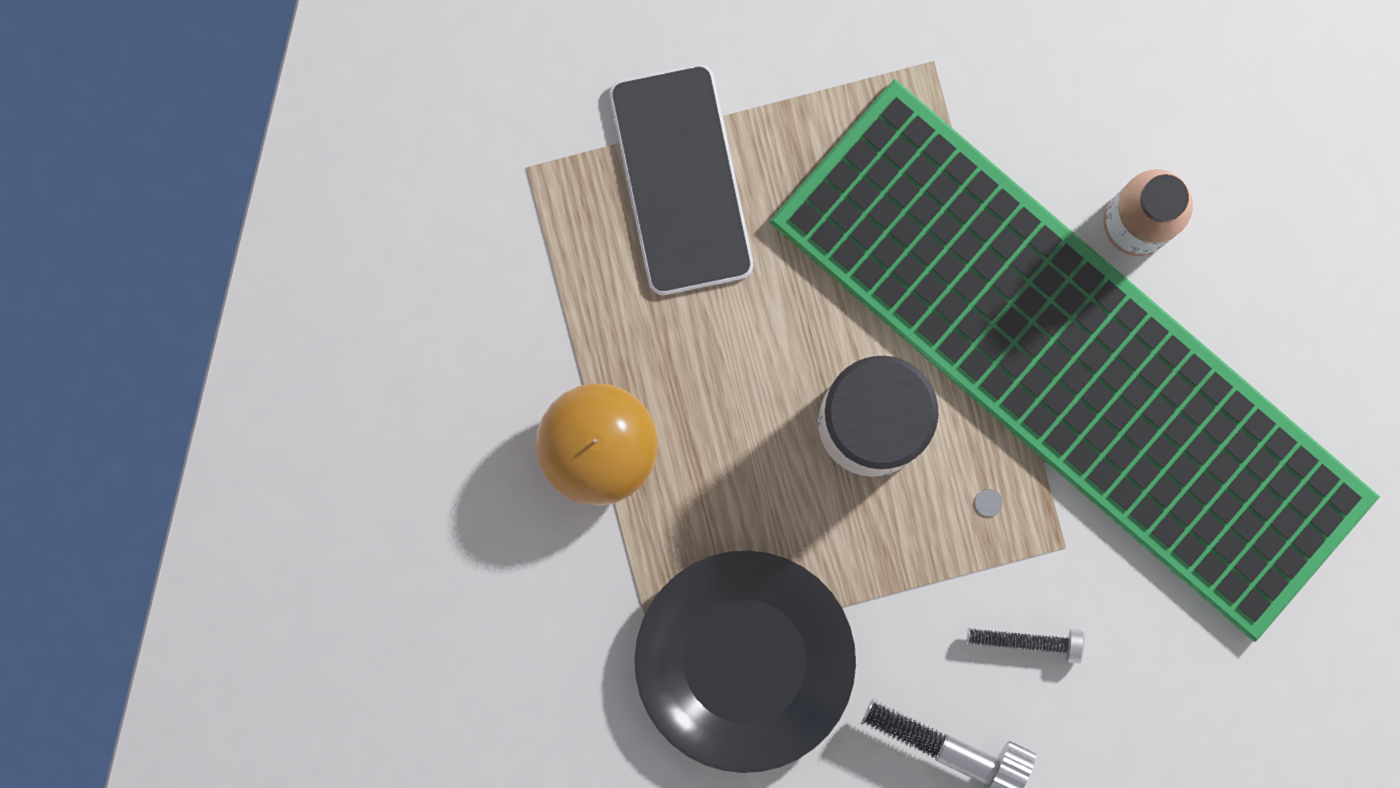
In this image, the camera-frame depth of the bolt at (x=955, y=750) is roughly 222cm.
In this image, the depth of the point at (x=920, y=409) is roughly 216cm.
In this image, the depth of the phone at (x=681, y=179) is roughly 227cm.
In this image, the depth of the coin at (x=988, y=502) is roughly 226cm.
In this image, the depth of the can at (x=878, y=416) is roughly 216cm.
